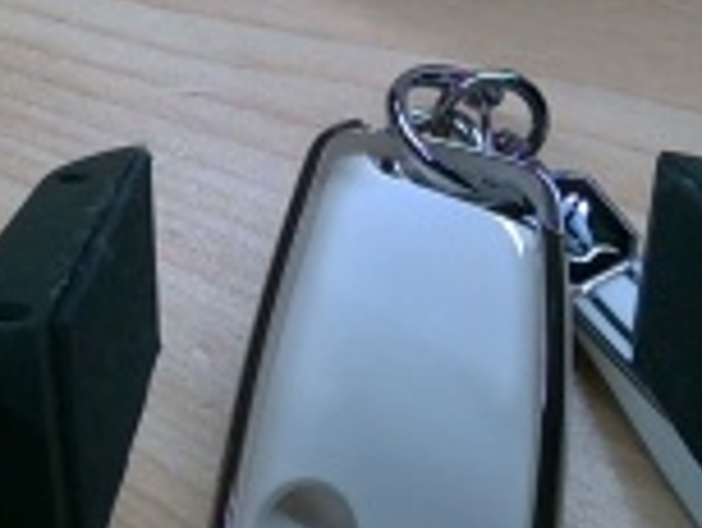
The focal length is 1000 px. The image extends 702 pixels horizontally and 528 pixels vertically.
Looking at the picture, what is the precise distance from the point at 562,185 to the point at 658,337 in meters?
0.052

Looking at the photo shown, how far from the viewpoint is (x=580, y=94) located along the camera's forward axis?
169 millimetres

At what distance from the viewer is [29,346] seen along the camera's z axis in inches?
2.80

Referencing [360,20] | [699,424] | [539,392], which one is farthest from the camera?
[360,20]

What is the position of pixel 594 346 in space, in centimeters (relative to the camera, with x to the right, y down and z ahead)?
(3.4, 1.1, 14.3)

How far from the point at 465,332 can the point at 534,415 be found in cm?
1.3

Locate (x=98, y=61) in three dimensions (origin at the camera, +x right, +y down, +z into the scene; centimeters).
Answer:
(-4.5, -3.6, 17.4)

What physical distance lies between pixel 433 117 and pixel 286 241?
3.3 cm

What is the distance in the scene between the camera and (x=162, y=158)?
0.537 ft

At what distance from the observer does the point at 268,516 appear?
4.73 inches

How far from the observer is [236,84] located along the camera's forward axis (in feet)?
0.561

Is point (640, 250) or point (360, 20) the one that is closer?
point (640, 250)

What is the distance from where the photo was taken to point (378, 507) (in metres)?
0.120

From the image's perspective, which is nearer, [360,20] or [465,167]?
[465,167]

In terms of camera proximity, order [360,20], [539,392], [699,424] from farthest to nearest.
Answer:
[360,20], [539,392], [699,424]

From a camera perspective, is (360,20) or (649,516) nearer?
(649,516)

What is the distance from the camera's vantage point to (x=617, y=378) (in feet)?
0.463

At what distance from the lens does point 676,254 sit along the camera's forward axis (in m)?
0.097

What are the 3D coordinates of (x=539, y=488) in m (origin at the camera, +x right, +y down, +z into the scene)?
(0.022, 0.026, 0.121)

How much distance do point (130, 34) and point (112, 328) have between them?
0.343 ft

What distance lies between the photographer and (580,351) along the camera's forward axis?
146 millimetres

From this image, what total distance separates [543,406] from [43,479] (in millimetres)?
69

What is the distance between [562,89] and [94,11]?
0.086m
